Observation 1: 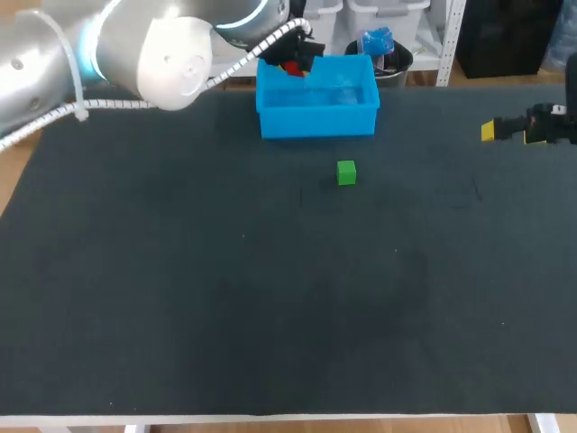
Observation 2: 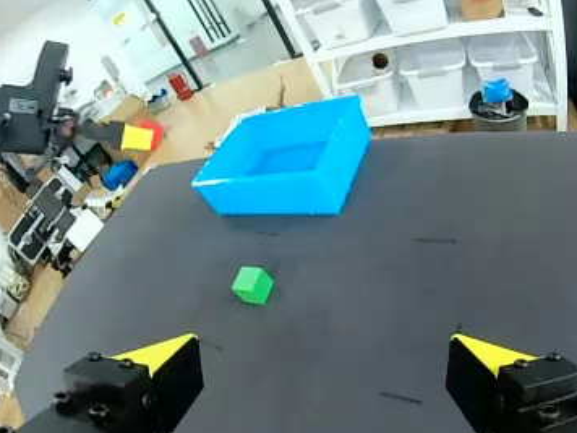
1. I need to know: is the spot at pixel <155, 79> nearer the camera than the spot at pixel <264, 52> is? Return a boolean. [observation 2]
false
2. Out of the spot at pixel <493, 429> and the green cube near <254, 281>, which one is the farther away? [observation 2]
the green cube near <254, 281>
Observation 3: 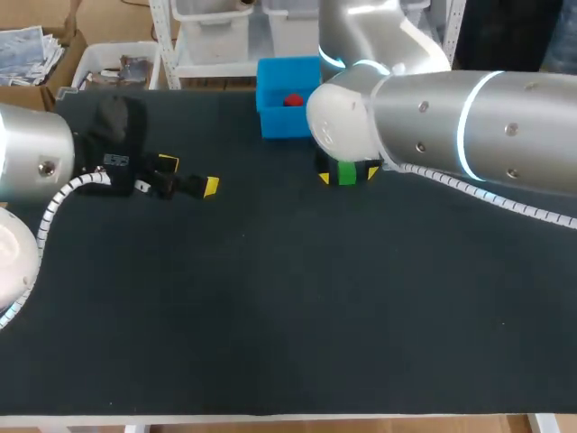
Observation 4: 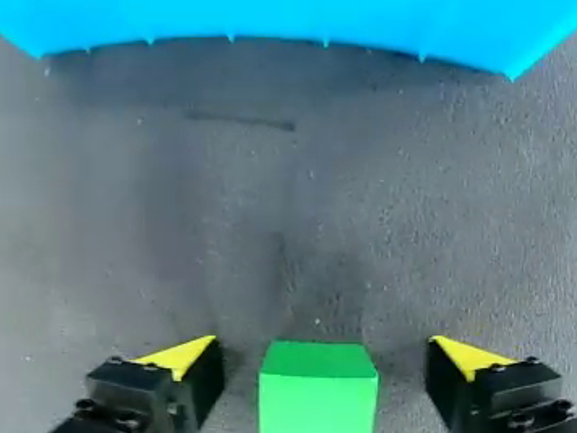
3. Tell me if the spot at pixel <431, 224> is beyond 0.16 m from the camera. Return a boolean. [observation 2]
true
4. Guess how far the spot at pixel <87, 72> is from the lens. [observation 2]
3.80 m
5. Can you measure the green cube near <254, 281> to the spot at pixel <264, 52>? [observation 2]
3.69 m
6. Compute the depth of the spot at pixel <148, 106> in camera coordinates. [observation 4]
0.11 m
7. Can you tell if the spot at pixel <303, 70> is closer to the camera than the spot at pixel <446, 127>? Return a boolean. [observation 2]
false
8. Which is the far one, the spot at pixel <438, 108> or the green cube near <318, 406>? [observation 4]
the spot at pixel <438, 108>
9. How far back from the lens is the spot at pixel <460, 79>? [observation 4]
0.10 m
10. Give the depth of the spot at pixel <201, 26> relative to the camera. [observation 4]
0.10 m
